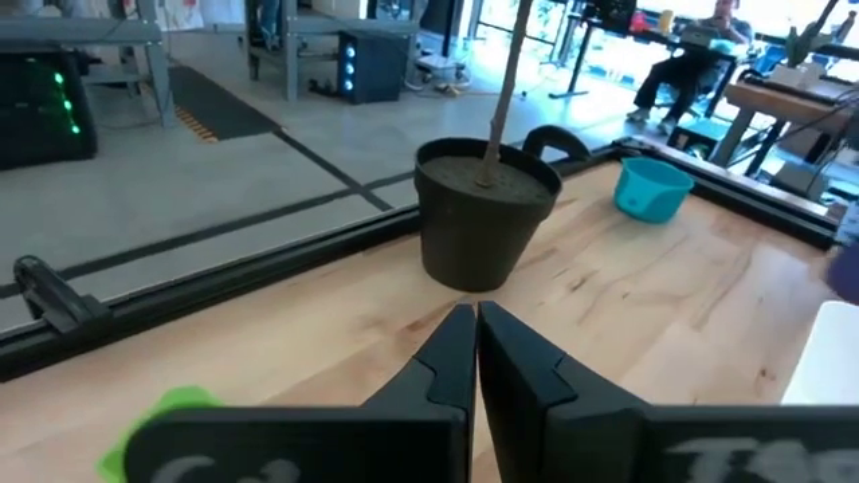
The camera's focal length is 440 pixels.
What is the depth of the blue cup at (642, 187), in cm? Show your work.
True size ≈ 7.5 cm
Endpoints: (619, 180), (681, 201)
Size in pixels = √((681 - 619)² + (201 - 180)²) = 65 px
Depth = focal length · true size / size in pixels = 440 · 7.5 / 65 = 50.8 cm
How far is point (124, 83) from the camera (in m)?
2.941
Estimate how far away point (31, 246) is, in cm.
153.3
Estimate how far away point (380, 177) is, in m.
2.408
